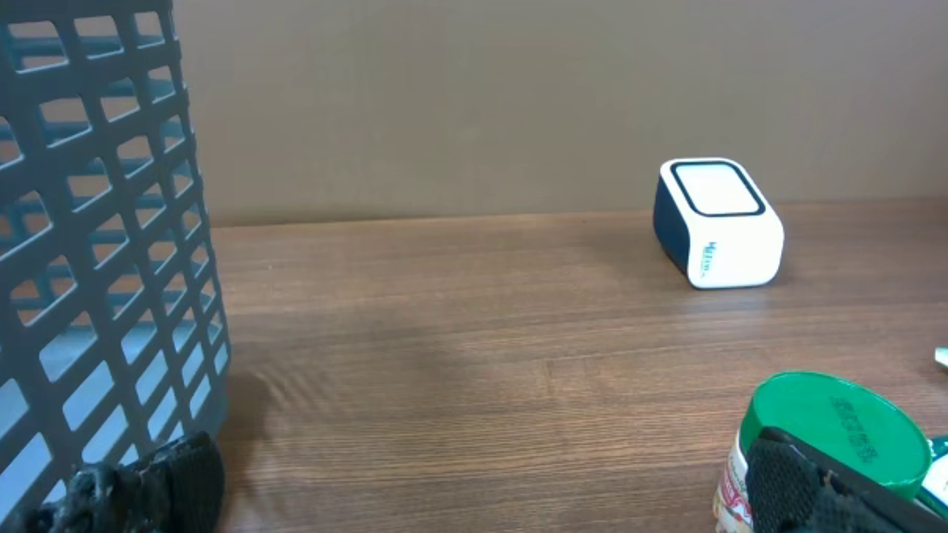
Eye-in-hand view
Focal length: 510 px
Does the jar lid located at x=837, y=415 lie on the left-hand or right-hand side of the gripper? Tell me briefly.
right
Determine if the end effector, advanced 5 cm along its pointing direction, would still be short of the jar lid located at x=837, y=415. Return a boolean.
True
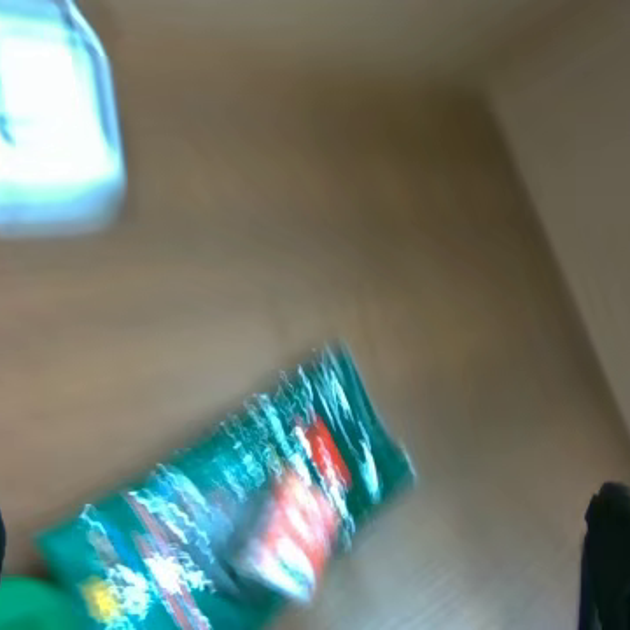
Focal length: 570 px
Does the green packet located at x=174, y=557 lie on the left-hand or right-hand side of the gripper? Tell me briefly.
left
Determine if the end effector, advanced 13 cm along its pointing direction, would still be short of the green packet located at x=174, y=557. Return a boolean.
True
